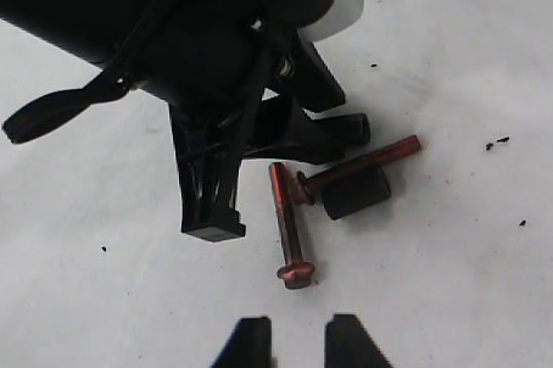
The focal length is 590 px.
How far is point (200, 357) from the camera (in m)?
0.324
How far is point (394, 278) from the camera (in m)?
0.291
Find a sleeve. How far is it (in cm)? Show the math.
Location: (358, 194)
Edge pixels: (323, 205), (387, 180)
Apparent size = sqrt((387 - 323)^2 + (205 - 180)^2) = 69 px
Real size: about 3.6 cm
Depth = focal length * real size / apparent size = 590 * 3.6 / 69 = 30.8 cm
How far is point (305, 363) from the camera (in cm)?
29.9
